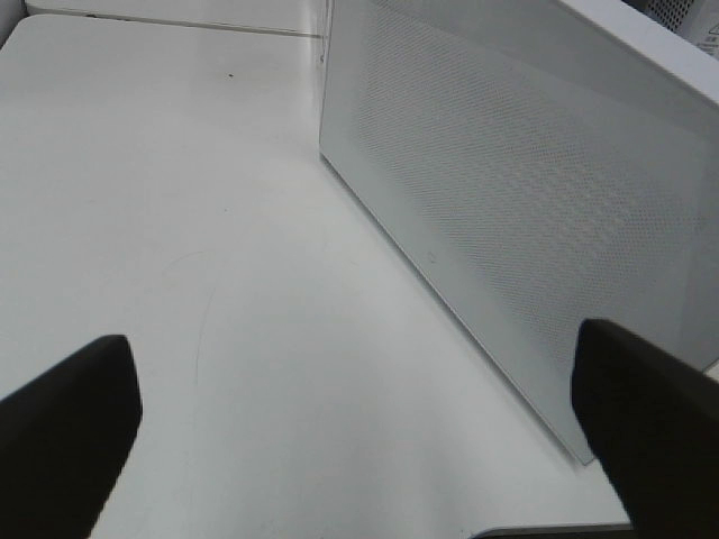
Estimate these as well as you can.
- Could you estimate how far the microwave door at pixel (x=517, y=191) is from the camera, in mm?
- 343 millimetres
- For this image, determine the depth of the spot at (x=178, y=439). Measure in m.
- 0.361 metres
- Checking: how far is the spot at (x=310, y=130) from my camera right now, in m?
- 0.599 metres
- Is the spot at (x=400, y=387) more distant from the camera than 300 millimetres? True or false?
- true
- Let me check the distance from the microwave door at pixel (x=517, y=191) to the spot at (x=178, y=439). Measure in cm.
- 26.7 centimetres
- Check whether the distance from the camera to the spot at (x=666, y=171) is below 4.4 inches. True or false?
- false
